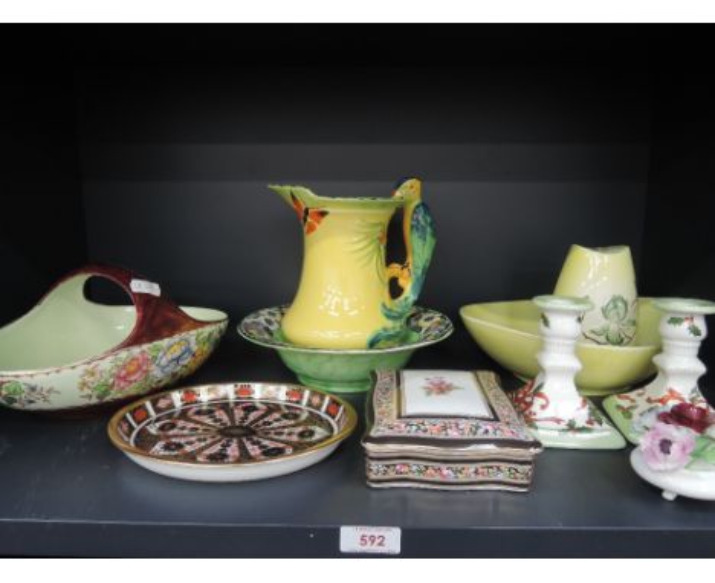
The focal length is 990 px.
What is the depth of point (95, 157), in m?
1.244
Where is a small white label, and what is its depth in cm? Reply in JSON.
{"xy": [370, 539], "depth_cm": 81.1}
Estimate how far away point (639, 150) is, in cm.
123.6
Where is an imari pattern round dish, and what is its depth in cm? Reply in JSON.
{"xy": [231, 429], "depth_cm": 96.2}
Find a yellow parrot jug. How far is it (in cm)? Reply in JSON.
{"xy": [356, 269], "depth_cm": 106.8}
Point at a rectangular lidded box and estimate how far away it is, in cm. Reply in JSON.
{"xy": [446, 432], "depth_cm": 85.7}
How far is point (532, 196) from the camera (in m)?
1.252
